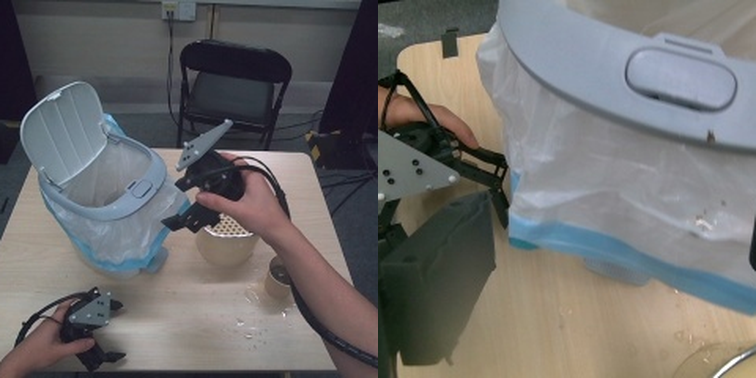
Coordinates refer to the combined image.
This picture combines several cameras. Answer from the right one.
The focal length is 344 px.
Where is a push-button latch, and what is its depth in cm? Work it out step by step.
Position in the image: (682, 78)
Endpoints: (629, 66), (733, 93)
Span in pixels = √((733 - 629)² + (93 - 66)²) = 107 px
Physical span ≈ 3.9 cm
Depth = focal length × physical span / span in pixels = 344 × 3.9 / 107 = 12.5 cm
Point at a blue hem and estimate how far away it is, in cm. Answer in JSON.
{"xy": [637, 255], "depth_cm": 18.0}
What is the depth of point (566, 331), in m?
0.319
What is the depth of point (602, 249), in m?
0.190
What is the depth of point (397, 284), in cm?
6.3
